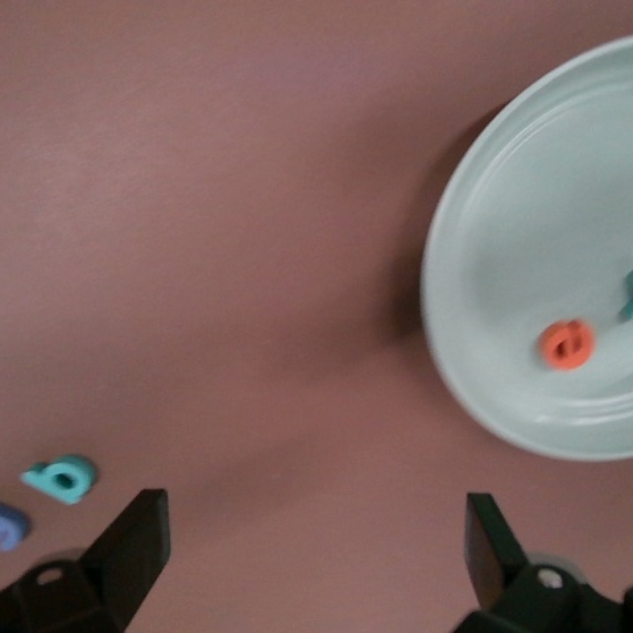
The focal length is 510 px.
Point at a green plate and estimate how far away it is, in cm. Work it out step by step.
Position in the image: (511, 198)
Edge pixels: (597, 48), (597, 460)
Size in pixels = 460 − 48 = 412 px
Real size ≈ 19.7 cm
Depth = focal length × real size ÷ size in pixels = 510 × 19.7 ÷ 412 = 24.4 cm
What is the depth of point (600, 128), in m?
0.23
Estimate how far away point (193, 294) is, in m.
0.25
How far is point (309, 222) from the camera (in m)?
0.24
